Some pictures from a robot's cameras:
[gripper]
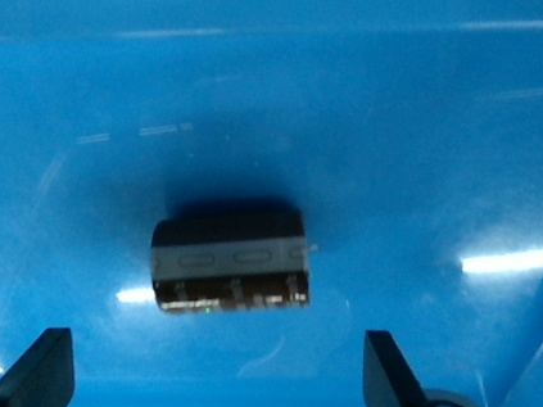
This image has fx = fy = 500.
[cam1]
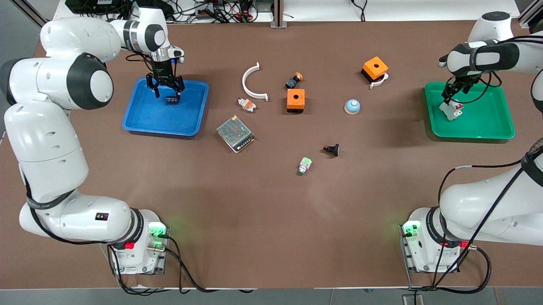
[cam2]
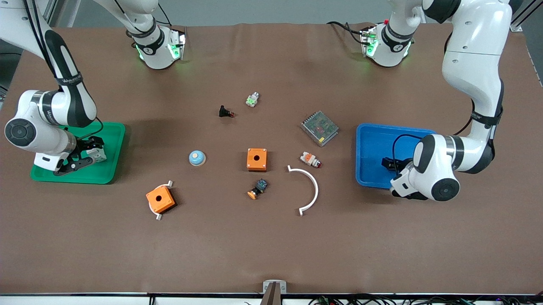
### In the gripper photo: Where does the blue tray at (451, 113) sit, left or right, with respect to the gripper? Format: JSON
{"answer": "right"}

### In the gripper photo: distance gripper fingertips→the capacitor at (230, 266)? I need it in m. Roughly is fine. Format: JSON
{"answer_m": 0.04}

